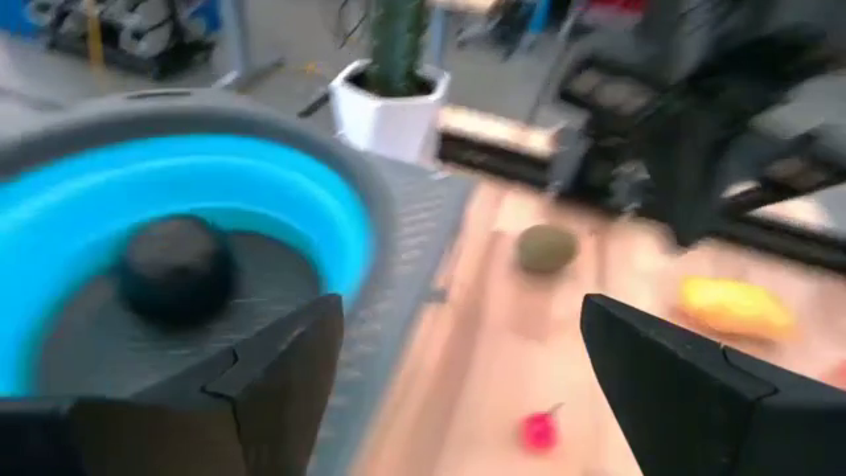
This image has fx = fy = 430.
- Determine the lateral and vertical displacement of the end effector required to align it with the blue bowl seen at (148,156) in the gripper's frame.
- 0.17 m to the left, then 0.02 m up
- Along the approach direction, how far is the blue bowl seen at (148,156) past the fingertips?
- 0.14 m
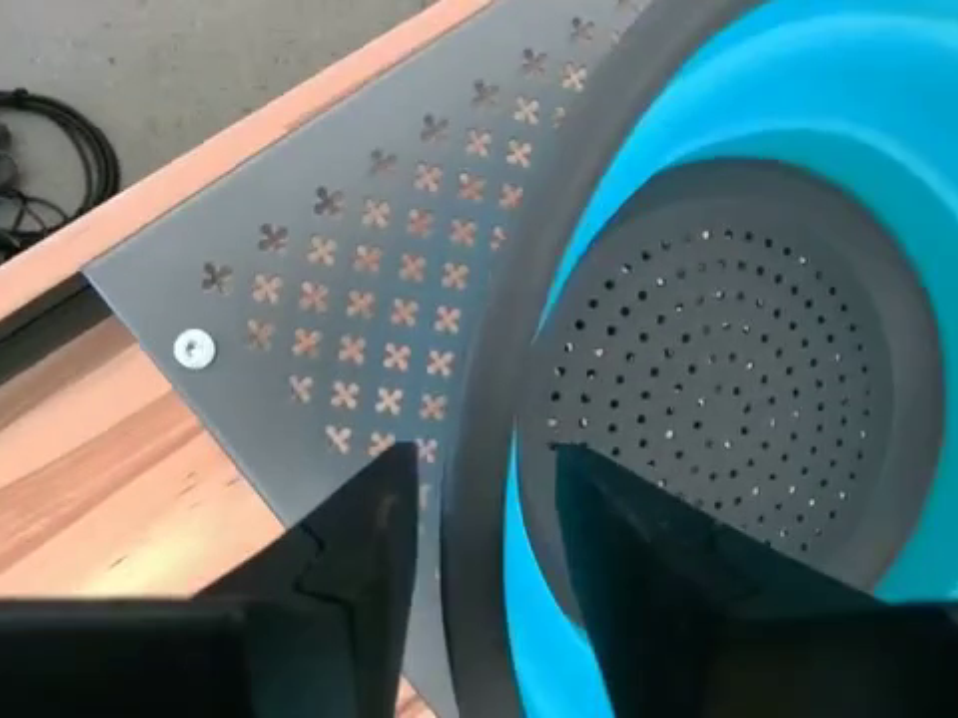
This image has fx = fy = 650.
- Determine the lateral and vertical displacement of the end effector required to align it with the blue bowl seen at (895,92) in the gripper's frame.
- 0.10 m to the right, then 0.06 m up
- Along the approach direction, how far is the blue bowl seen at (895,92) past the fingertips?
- 0.07 m
